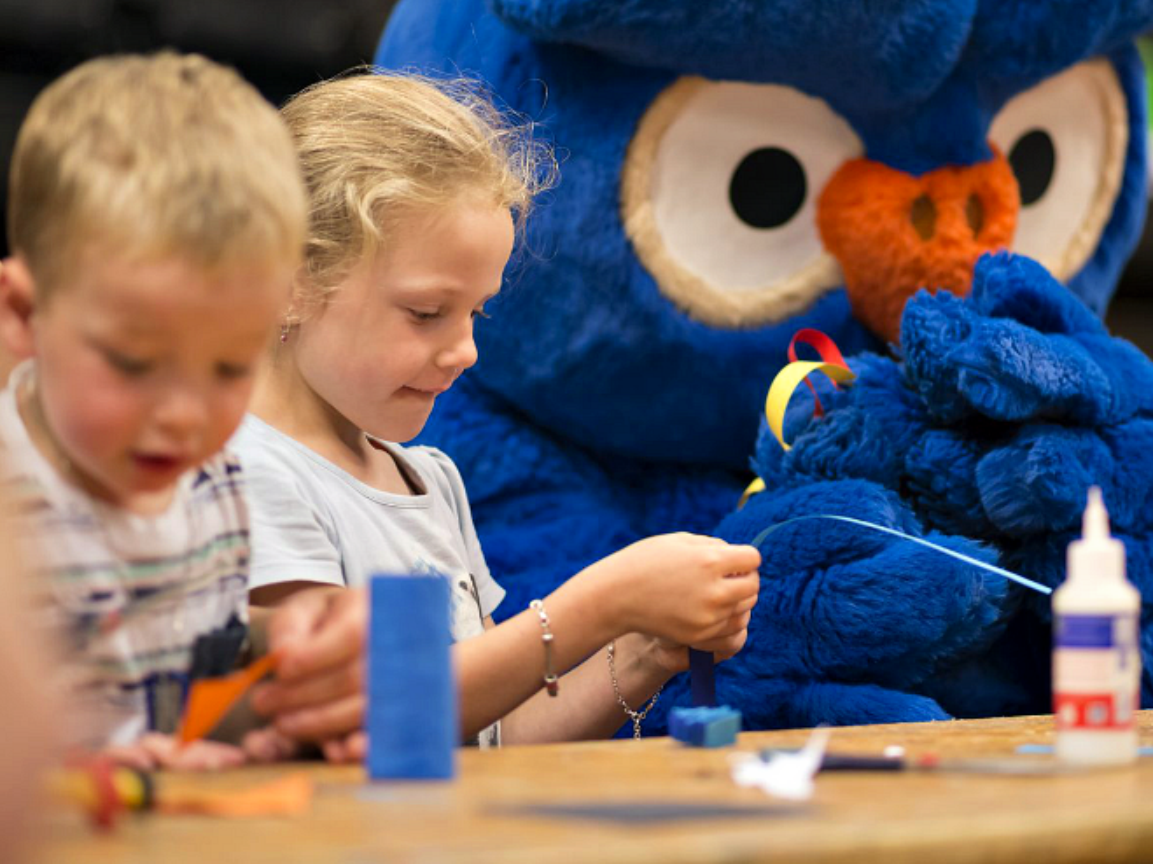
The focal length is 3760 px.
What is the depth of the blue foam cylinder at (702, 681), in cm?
226.6
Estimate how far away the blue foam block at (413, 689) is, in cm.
194.9
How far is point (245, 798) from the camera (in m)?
1.874
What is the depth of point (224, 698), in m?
1.980
